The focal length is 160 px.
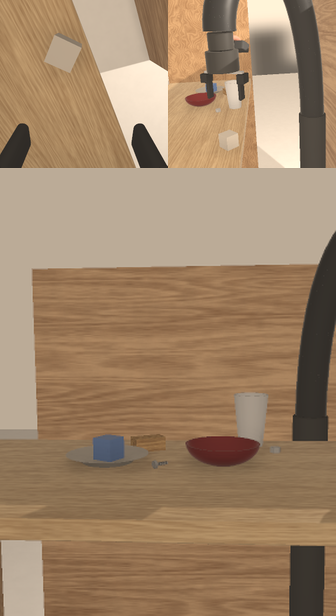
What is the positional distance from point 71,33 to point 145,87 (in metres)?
0.979

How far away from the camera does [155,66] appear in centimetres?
106.4

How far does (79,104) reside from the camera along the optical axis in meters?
0.292

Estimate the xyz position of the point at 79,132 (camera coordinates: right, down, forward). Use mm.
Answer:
(-8, 94, 315)

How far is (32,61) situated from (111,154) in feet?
0.772

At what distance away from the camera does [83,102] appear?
0.291 m

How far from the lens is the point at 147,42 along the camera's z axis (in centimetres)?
96.8

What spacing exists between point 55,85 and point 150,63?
3.023 ft

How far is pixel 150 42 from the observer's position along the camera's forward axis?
913mm

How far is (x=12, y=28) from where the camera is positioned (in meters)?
0.246

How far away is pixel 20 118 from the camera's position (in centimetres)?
30.3

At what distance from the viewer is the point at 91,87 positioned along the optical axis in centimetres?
28.0

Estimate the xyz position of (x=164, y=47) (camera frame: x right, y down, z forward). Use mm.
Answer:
(371, -168, 757)

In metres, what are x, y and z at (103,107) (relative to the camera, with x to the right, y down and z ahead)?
(0.034, 0.043, 0.295)

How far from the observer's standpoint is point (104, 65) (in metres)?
1.062
